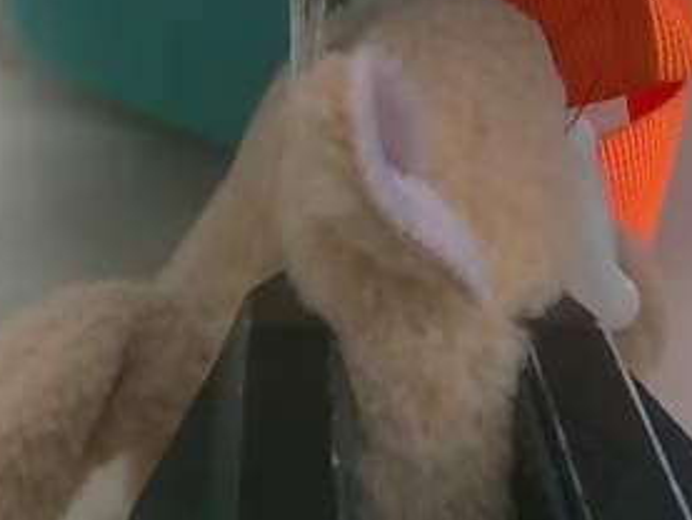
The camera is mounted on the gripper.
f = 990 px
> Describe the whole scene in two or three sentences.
A fuzzy tan plush toy fills much of the view, with a pale pink ear lining near the middle and dark gripper jaws on either side at the bottom. A bright orange woven strap is at the upper right, next to something smooth and white. A teal object is at the upper left, above a plain greyish surface.
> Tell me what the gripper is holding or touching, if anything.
The gripper has part of the tan plush toy between its jaws.
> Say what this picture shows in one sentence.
A close-up of a tan plush toy with a pink-lined ear between the dark jaws of a gripper, with an orange strap and a teal object behind it.
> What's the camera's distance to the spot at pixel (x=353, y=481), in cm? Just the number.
6.7
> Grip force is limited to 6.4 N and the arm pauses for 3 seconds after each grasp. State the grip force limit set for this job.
The grip force limit is 6.4 N.
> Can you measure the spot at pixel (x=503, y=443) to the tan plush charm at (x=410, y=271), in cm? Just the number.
1.4
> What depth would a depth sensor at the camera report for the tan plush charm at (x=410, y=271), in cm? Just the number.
7.6
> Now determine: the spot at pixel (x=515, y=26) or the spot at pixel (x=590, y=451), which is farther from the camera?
spot at pixel (x=515, y=26)
